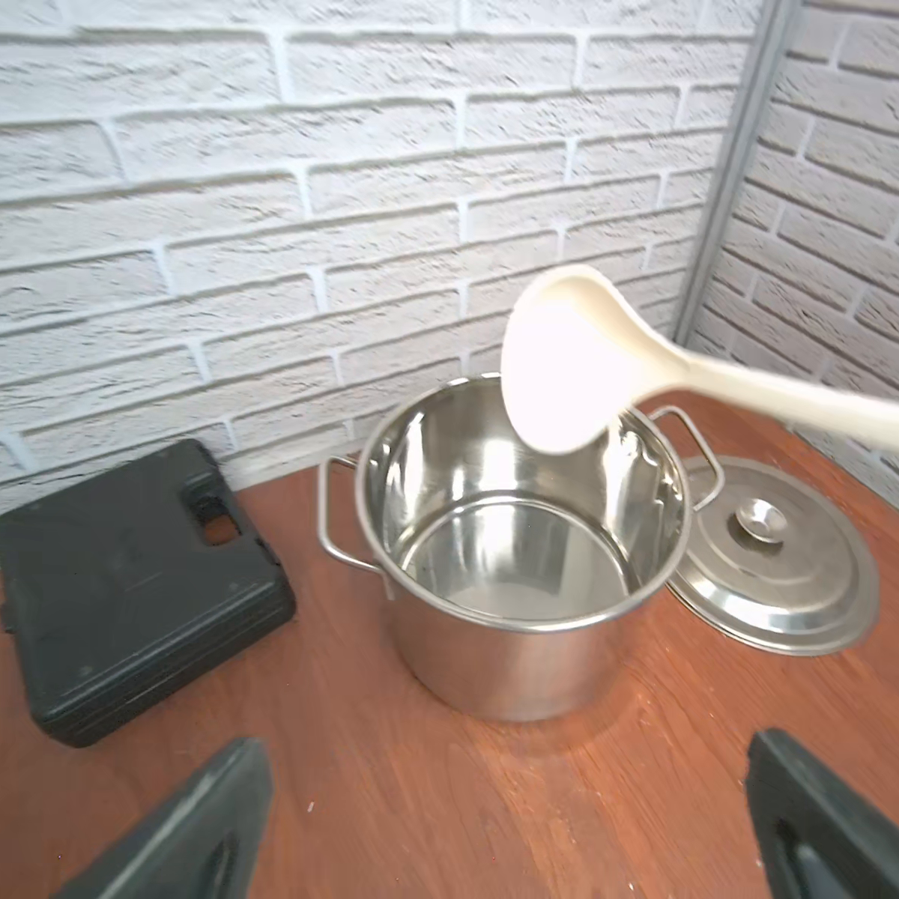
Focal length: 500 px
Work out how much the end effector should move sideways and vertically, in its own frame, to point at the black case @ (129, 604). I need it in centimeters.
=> 31.2 centimeters to the left, then 19.5 centimeters down
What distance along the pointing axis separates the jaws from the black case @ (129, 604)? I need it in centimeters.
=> 25.8 centimeters
